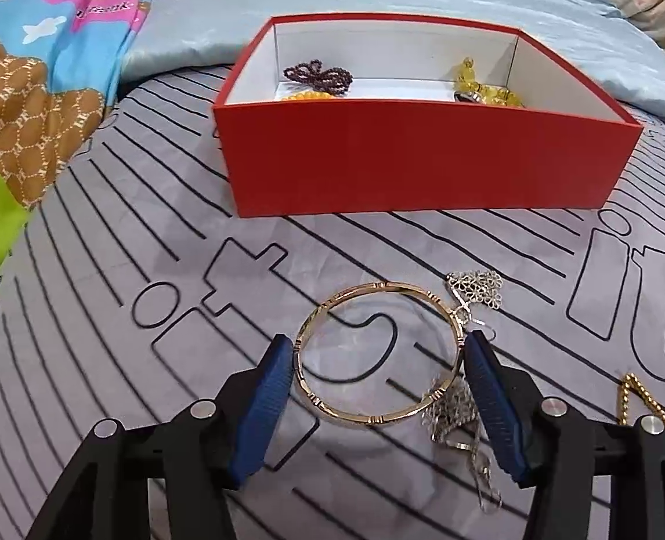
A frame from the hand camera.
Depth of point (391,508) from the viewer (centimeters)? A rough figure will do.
Approximately 10 centimeters

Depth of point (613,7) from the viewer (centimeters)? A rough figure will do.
Approximately 63 centimeters

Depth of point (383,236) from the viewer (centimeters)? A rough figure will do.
Approximately 17 centimeters

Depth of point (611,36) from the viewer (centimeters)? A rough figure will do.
Approximately 46 centimeters

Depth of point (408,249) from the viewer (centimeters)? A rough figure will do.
Approximately 17 centimeters

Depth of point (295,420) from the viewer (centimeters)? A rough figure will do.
Approximately 12 centimeters

